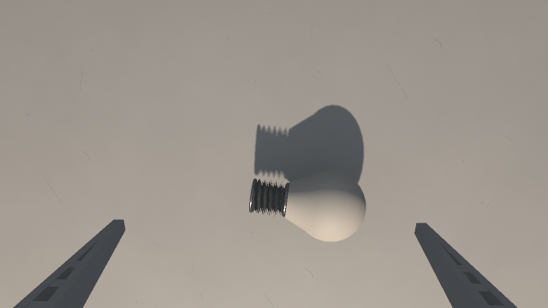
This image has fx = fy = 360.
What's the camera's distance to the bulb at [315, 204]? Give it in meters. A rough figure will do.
0.24 m
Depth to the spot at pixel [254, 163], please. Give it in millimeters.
286 mm
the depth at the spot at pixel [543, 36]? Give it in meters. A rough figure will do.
0.27 m
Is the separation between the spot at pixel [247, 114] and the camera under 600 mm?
yes
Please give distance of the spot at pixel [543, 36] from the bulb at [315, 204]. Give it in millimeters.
213 mm
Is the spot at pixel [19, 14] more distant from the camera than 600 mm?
no
